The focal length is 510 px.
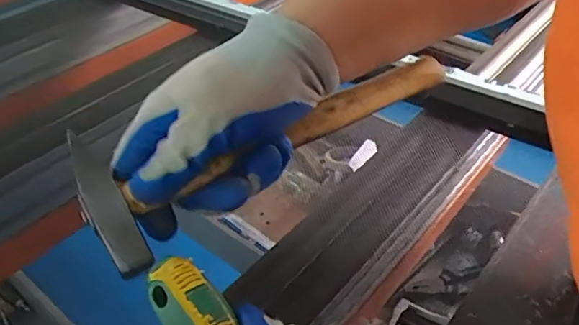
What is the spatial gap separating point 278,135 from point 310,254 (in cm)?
10.4

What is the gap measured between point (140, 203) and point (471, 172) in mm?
337

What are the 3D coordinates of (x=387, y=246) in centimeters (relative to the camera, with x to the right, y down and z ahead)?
(7.4, 6.3, 38.5)

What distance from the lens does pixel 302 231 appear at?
375mm

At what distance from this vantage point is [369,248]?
1.213ft

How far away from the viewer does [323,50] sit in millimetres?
292

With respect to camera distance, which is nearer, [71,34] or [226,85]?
[226,85]

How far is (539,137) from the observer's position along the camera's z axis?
44.2 centimetres

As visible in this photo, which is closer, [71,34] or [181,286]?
[181,286]

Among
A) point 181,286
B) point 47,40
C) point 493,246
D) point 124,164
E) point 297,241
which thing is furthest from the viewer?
point 493,246

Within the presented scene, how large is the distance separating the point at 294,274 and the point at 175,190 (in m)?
0.113

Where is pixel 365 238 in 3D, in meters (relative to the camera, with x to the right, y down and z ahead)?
(0.055, 0.055, 0.374)

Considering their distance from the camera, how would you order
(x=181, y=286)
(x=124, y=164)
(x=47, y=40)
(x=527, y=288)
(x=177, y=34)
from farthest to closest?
1. (x=177, y=34)
2. (x=47, y=40)
3. (x=527, y=288)
4. (x=124, y=164)
5. (x=181, y=286)

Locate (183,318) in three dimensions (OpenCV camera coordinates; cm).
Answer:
(-5.1, 7.5, 24.7)

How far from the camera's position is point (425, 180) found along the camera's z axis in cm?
42.5

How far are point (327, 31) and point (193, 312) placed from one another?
0.166 metres

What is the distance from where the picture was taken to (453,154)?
449 mm

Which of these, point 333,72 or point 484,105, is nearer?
point 333,72

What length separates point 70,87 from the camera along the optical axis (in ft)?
2.154

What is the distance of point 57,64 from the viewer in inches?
24.90

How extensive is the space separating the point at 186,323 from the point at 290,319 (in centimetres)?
11.0

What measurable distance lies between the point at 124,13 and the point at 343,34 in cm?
45.7

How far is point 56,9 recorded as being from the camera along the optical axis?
62.8 cm
